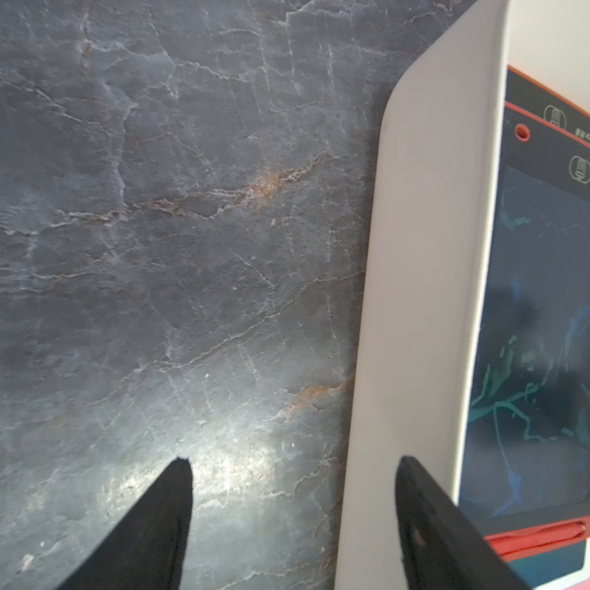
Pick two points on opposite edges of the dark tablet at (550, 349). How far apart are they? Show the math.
True size ≈ 22.3 cm
Edges: (525, 555), (576, 137)
Apparent size = √((576 − 525)² + (555 − 137)²) = 421 px
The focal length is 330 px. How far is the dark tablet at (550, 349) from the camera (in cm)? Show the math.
Depth = focal length × true size ÷ apparent size = 330 × 22.3 ÷ 421 = 17.5 cm
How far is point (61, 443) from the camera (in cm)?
13.1
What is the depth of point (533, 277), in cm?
17.7
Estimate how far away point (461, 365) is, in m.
0.105
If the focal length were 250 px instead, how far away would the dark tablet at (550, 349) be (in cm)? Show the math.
Depth = focal length × true size ÷ apparent size = 250 × 22.3 ÷ 421 = 13.2 cm
